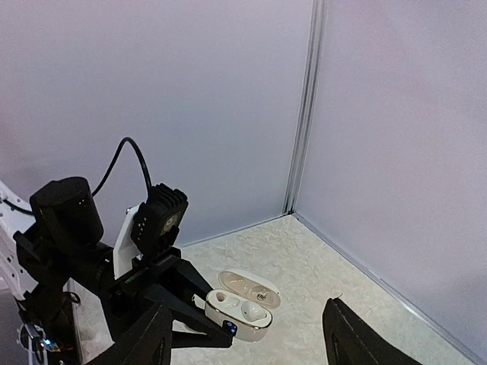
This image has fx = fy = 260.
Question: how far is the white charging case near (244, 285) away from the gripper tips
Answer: 102 mm

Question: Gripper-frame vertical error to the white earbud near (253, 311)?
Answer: 69 mm down

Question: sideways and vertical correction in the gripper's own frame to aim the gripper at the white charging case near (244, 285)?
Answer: 1 mm to the left and 67 mm down

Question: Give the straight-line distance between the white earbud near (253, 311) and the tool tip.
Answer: 88 mm

